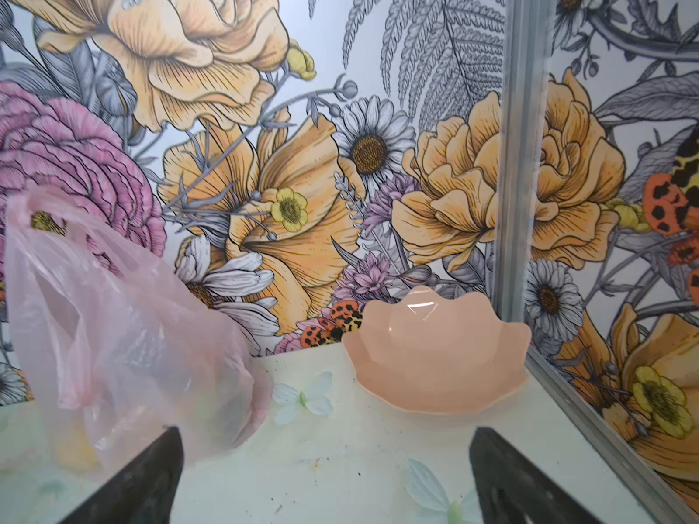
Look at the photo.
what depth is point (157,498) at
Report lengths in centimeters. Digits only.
7.2
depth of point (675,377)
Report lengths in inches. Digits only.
12.2
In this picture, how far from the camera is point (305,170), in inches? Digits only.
17.6
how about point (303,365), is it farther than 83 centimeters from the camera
No
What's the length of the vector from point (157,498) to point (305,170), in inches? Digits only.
16.5
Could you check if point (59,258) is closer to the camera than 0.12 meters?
No
